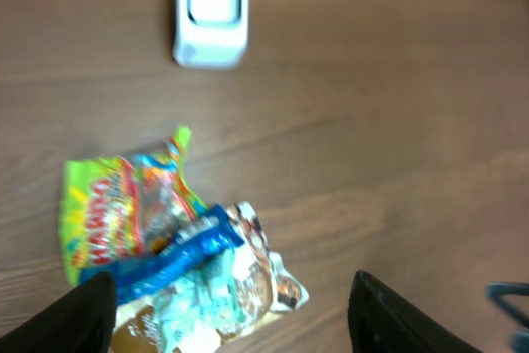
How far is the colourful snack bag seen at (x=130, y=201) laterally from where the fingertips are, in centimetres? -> Left 11.3 centimetres
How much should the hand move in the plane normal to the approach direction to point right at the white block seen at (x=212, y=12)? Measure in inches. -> Left 0.8 inches, up 2.9 inches
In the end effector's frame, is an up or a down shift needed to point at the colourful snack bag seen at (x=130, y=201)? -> Down
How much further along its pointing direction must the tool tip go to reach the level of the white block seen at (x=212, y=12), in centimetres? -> 37.6 centimetres
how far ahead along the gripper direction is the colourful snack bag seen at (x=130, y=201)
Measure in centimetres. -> 25.4 centimetres
